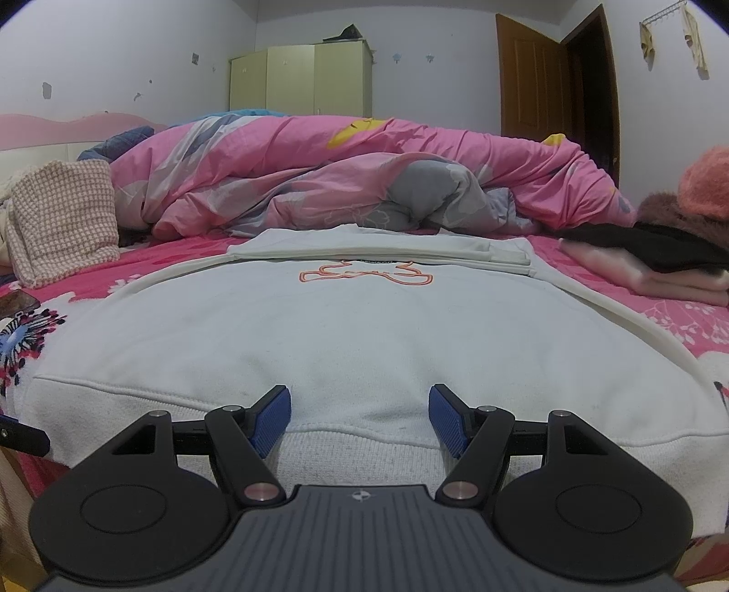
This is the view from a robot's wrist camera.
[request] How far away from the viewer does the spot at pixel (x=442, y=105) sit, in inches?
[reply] It's 89.4 inches away.
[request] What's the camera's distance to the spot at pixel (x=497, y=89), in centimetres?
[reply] Roughly 211.2 centimetres from the viewpoint.
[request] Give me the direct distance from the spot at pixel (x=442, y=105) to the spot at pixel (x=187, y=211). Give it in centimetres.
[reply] About 239.0 centimetres, straight-line.
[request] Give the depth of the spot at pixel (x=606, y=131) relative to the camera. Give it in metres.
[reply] 1.624 metres from the camera.
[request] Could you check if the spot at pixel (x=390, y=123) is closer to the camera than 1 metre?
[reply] yes
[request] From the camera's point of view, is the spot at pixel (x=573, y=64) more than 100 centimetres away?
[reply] yes
